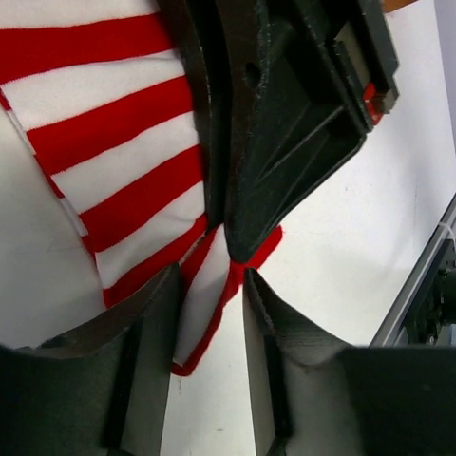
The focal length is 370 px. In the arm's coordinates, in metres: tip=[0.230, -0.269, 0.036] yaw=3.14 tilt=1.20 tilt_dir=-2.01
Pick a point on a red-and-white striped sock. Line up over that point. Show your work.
Red-and-white striped sock: pixel (85, 75)
Where the gripper would land: (198, 274)
Error right in the image: about -0.047 m
Error up in the image: about 0.071 m
Image right, in the arm's axes = (cos(yaw), sin(yaw)) = (cos(3.14), sin(3.14)) = (-1.000, 0.002)
Image up, in the arm's axes = (-sin(yaw), cos(yaw)) = (-0.002, -1.000)
Move = error right * image right + error up * image up = -0.047 * (-1.000, 0.002) + 0.071 * (-0.002, -1.000) = (0.047, -0.071) m
Goal = tip + move = (0.230, -0.269) + (0.047, -0.071) = (0.277, -0.340) m
Length of the move = sqrt(0.047^2 + (-0.071)^2) = 0.085 m
Lined up already (within 0.02 m)? 0.085 >= 0.02, so no
